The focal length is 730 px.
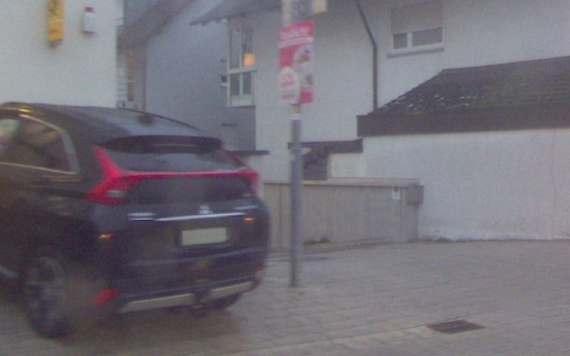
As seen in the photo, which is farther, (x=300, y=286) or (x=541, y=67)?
(x=541, y=67)

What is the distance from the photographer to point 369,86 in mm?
21587

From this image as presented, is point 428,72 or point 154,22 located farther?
point 154,22

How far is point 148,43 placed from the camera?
2952 cm

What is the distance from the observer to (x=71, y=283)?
17.1 ft

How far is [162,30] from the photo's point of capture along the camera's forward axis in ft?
98.1

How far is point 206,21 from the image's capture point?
31454 mm

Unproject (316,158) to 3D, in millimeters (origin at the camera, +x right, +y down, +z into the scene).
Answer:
(816, -474, 18461)

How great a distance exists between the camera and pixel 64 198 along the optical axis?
5259 millimetres

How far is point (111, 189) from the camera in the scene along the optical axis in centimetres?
521

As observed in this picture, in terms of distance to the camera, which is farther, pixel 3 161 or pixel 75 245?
pixel 3 161

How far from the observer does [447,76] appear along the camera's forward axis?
1854 cm

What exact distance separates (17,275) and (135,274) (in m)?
1.21

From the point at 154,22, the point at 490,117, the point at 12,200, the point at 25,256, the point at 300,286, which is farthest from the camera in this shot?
the point at 154,22

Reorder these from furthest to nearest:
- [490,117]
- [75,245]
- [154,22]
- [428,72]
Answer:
[154,22] > [428,72] > [490,117] > [75,245]

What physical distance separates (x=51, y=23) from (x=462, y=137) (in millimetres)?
8606

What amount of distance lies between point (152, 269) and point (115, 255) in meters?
0.35

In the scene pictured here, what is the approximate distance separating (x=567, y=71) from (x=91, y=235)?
13207 millimetres

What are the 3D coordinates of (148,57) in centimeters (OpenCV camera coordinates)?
(-550, -469, 2954)

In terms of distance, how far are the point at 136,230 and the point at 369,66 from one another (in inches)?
674

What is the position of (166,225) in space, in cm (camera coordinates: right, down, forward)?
(-85, 33, 528)

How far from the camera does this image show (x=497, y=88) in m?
15.8

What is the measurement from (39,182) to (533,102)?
11.0 m
